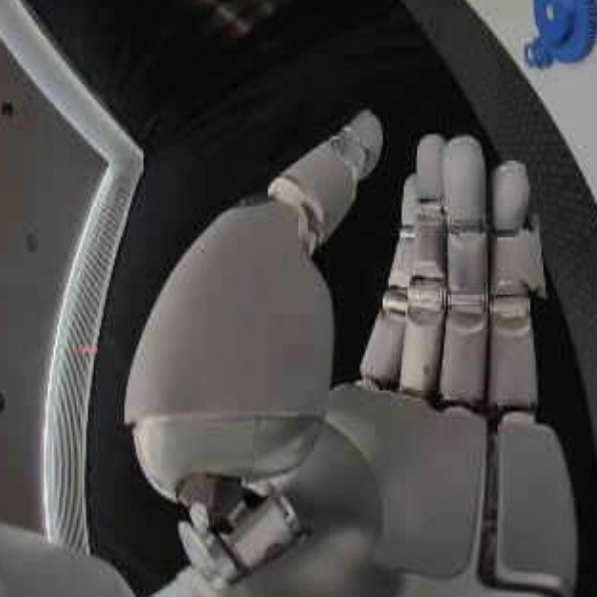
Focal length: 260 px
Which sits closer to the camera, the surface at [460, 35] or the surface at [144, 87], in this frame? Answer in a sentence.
Of the surface at [460, 35] and the surface at [144, 87], nearest the camera position is the surface at [460, 35].
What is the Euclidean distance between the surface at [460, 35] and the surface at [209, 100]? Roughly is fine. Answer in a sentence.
The vector from the surface at [460, 35] to the surface at [209, 100] has a length of 159 centimetres.
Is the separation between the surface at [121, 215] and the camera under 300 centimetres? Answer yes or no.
Yes.
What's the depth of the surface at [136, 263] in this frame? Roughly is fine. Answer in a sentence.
Along the camera's viewing axis, the surface at [136, 263] is 138 centimetres out.
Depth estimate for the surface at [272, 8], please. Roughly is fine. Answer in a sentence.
From the look of it, the surface at [272, 8] is 94 centimetres from the camera.
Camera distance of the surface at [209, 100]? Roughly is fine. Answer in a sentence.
The range from the camera to the surface at [209, 100] is 141 centimetres.
